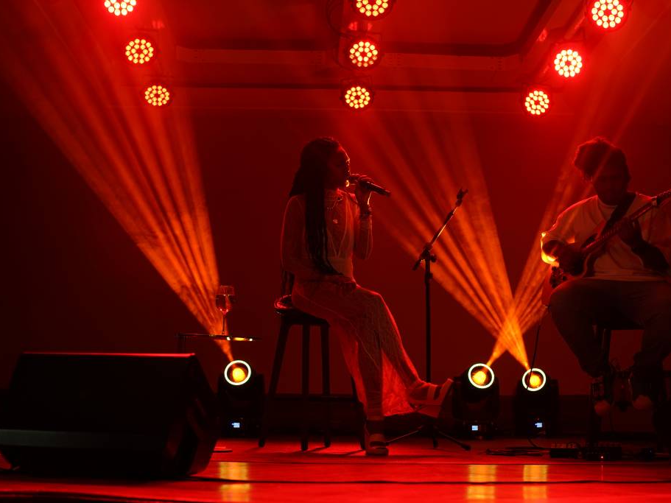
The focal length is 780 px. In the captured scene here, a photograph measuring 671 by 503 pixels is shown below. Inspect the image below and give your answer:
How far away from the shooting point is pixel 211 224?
5.71m

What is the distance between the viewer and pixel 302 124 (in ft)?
19.0

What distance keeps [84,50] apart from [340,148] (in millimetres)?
2167

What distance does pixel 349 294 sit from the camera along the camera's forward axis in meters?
3.21

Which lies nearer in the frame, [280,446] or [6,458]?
[6,458]

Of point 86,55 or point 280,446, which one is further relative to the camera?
point 86,55

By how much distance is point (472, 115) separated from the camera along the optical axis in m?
5.81

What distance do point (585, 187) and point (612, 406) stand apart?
3.11 m

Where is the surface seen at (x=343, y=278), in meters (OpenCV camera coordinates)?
(0.03, 0.11, 3.25)

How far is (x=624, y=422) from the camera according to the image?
543cm

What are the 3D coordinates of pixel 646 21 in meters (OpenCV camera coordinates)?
(1.70, -1.26, 4.25)

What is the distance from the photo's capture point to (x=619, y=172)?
3128 mm

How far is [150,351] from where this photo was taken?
5533 mm

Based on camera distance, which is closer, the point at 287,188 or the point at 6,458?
the point at 6,458

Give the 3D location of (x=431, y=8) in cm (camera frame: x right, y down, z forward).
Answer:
(55, -139, 447)

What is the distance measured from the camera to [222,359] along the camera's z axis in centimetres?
554

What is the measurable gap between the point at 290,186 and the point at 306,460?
313cm

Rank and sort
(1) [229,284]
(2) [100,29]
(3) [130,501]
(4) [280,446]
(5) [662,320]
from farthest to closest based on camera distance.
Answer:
(1) [229,284] > (2) [100,29] > (4) [280,446] > (5) [662,320] > (3) [130,501]

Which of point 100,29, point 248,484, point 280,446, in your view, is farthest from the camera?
point 100,29

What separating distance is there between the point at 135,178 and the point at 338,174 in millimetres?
2684

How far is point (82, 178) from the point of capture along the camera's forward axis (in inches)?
226

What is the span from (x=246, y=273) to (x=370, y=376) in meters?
2.68

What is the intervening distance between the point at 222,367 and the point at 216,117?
1839mm
